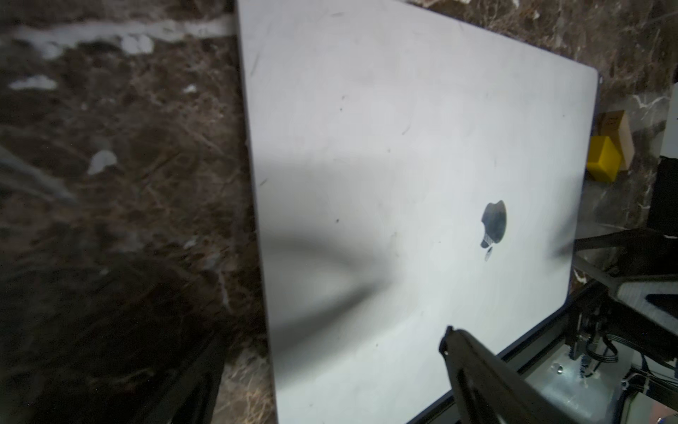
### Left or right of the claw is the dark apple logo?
The side of the gripper that the dark apple logo is on is the right.

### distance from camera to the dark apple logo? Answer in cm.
Measured from the camera, the dark apple logo is 16.0 centimetres away.

